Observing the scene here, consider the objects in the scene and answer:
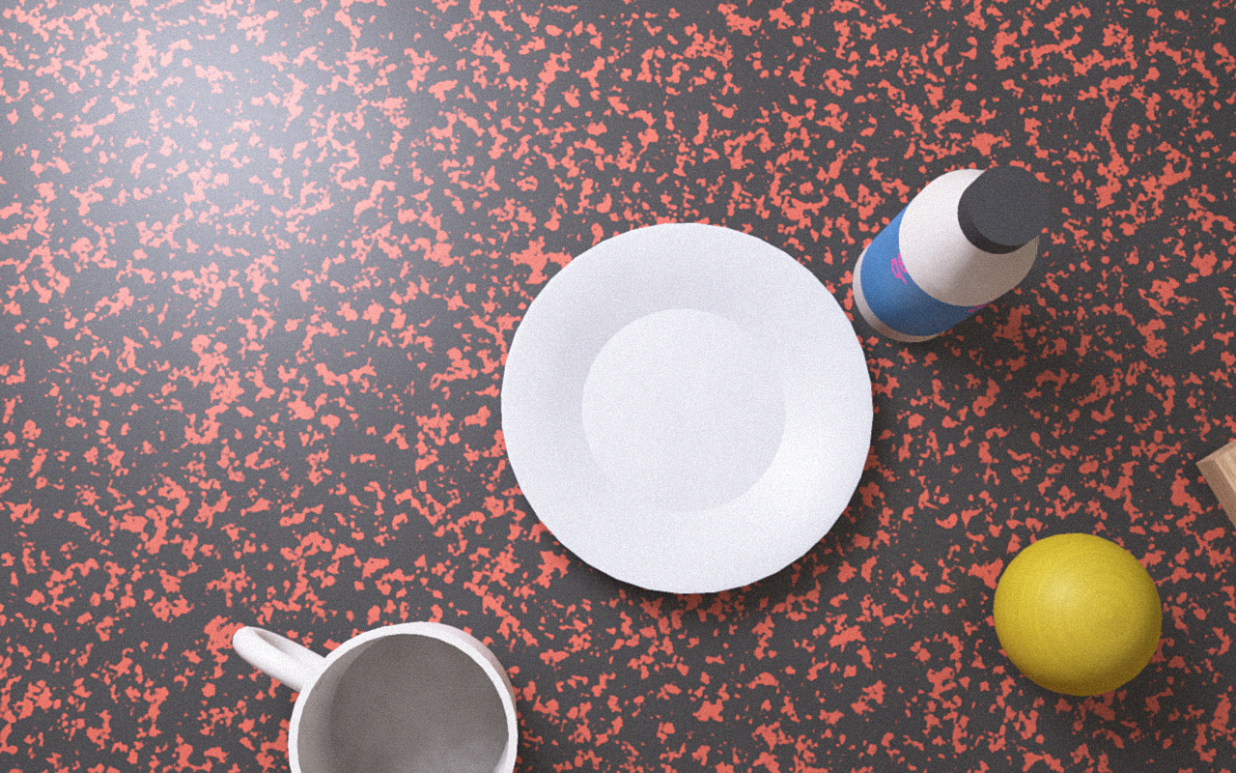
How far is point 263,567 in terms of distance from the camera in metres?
0.62

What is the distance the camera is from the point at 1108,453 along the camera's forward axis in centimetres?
65.0

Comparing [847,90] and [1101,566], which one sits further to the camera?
[847,90]

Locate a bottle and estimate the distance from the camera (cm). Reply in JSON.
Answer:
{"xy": [951, 251], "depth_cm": 54.5}

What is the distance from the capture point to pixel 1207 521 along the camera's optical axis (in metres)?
0.65

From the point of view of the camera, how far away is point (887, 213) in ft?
2.17

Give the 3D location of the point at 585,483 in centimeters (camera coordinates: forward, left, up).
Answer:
(62.3, 1.4, -4.2)

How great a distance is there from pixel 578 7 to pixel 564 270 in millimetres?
129

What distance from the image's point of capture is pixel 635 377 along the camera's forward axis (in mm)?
636

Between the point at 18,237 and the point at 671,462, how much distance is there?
0.982 feet

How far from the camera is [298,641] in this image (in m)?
0.61

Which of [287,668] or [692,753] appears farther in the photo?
[692,753]

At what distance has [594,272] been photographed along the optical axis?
24.77 inches

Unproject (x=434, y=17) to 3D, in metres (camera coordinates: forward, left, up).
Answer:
(0.658, 0.083, 0.167)

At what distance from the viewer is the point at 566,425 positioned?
627mm

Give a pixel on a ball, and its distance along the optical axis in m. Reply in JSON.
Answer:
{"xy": [1078, 615], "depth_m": 0.573}

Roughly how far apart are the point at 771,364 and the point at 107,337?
28.8cm

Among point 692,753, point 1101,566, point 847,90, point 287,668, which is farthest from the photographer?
point 847,90

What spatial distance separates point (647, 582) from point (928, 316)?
0.16 meters
